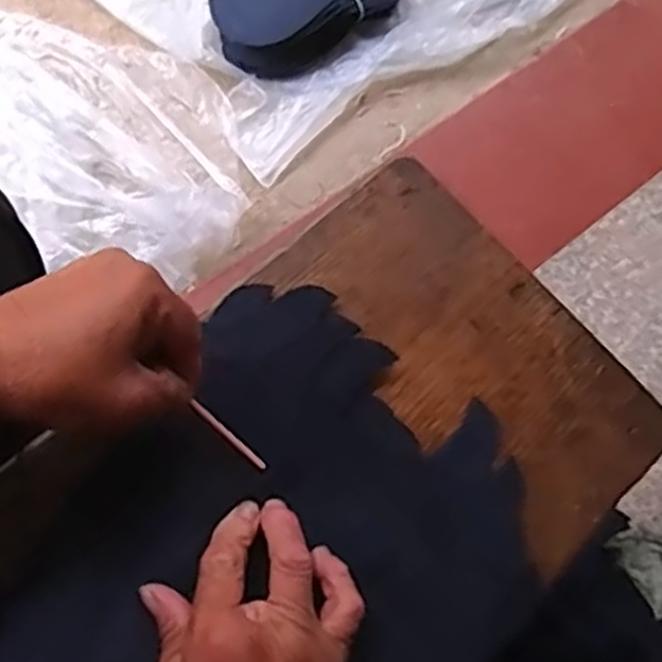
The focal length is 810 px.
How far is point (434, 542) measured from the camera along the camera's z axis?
42.5cm

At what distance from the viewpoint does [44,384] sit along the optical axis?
305 mm

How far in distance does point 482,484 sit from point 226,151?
644 mm

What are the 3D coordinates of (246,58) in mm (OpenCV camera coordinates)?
(-107, -342, 1006)

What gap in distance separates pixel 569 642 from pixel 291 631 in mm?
561

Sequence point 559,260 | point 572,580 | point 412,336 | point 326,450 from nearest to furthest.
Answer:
point 326,450 → point 412,336 → point 572,580 → point 559,260

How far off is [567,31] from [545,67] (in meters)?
0.08

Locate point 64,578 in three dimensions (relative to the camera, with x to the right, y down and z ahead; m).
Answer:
(-0.128, 0.119, 0.376)

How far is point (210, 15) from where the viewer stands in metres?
1.02

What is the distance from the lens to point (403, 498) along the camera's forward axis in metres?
0.43

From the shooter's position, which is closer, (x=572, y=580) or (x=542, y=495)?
(x=542, y=495)

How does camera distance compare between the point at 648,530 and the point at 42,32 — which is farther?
the point at 42,32

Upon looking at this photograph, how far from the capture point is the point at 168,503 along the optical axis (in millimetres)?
392

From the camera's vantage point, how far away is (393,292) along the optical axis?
47.1 centimetres

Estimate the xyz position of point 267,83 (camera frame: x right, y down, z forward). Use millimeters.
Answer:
(-81, -312, 1012)

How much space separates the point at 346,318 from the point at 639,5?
921 millimetres

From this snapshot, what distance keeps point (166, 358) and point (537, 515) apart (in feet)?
0.72

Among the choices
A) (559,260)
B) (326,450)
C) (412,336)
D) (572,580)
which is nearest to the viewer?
(326,450)

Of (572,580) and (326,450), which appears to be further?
(572,580)

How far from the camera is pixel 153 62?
102.6 centimetres

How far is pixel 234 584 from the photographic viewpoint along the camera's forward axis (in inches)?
14.18

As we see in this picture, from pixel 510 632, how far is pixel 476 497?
69mm

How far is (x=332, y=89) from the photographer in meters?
1.01
